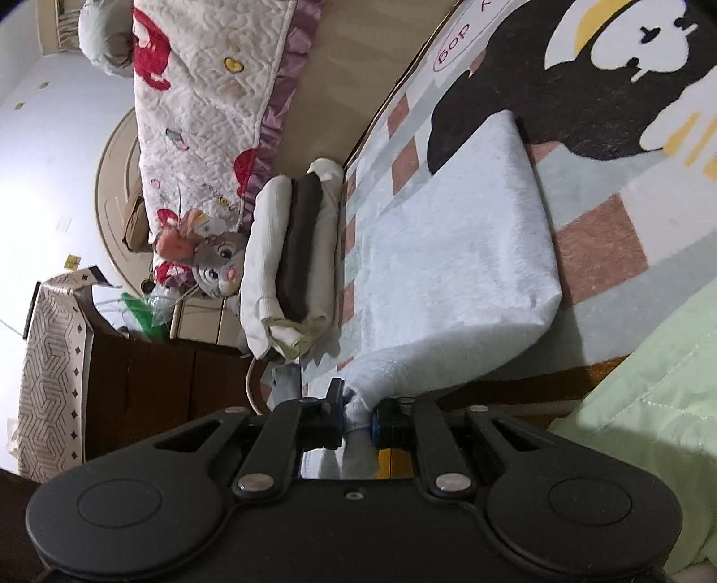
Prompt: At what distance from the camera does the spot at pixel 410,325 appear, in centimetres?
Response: That's 30.1cm.

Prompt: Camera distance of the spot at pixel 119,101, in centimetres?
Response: Looks like 137.2cm.

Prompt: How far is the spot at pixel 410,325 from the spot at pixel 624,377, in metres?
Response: Close to 0.198m.

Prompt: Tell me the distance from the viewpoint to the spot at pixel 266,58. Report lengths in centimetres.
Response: Approximately 45.7cm.

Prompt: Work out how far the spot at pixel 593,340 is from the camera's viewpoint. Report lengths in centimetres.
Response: Around 15.8cm.

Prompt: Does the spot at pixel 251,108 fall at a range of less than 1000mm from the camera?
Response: yes

